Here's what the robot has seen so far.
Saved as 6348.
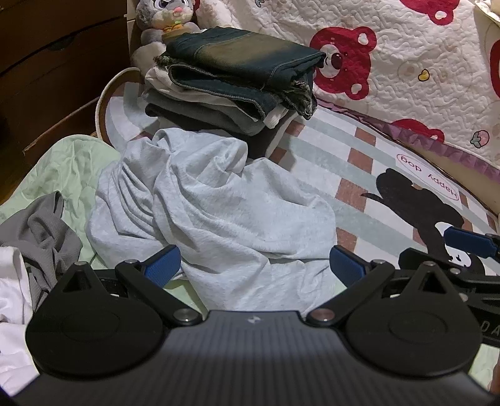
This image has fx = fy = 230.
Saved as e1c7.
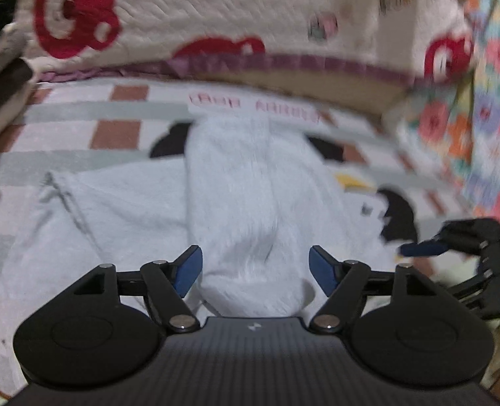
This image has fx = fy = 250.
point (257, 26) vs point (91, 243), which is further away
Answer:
point (257, 26)
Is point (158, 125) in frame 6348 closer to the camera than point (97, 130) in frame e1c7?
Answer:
no
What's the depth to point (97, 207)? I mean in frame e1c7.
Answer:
21.2 cm
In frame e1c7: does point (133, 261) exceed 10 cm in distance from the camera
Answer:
yes
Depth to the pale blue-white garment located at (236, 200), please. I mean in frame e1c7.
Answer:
20.7 cm
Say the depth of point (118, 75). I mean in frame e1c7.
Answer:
40.4 cm
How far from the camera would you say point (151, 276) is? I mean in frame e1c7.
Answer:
8.5 cm
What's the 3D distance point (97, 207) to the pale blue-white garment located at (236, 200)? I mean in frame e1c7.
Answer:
14.2 cm
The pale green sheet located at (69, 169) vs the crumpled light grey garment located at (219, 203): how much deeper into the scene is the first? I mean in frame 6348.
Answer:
9.0 cm
